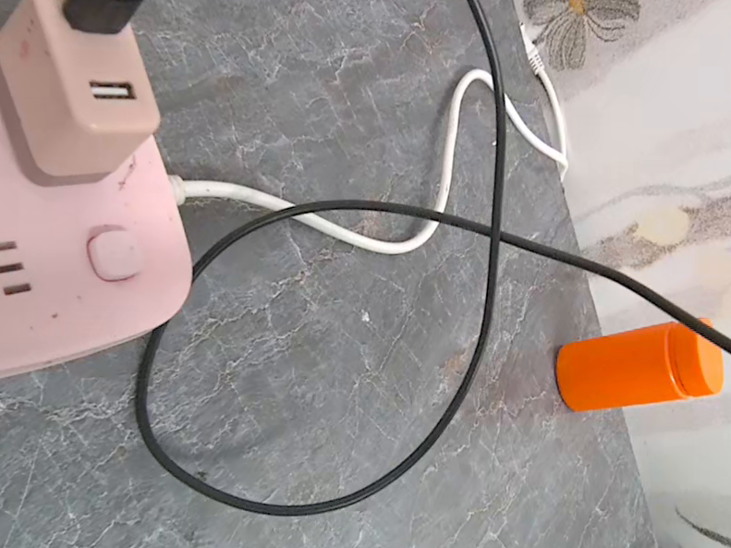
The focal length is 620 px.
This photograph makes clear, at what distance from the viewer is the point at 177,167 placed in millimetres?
286

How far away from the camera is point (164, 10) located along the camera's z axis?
302mm

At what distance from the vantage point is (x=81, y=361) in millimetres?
237

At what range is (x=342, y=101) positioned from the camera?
1.225 feet

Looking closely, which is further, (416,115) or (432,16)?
(432,16)

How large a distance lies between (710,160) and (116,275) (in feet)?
1.720

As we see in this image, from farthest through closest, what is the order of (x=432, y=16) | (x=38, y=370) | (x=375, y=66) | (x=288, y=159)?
(x=432, y=16)
(x=375, y=66)
(x=288, y=159)
(x=38, y=370)

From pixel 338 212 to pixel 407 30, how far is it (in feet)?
0.503

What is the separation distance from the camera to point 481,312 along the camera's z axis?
402 mm

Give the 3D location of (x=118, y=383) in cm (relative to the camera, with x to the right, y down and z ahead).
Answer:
(-9.4, 4.1, 24.4)

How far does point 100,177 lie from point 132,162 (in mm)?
18

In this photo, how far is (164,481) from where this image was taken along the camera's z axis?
246 millimetres

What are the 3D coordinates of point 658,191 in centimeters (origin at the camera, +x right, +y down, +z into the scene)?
(28.3, -7.2, 58.4)

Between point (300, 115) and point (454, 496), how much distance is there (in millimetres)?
222

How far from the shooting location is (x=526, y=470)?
419mm

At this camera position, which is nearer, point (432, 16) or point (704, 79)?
point (432, 16)

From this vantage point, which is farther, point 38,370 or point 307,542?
point 307,542

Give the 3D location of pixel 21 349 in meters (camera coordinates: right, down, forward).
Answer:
(-0.104, 0.023, 0.197)

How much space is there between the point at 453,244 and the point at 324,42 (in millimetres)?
140

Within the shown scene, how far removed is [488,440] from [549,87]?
0.375 m

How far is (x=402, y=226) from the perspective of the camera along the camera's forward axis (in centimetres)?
38.6

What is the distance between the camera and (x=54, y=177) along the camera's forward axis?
8.24 inches

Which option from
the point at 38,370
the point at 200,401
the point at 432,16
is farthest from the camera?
the point at 432,16
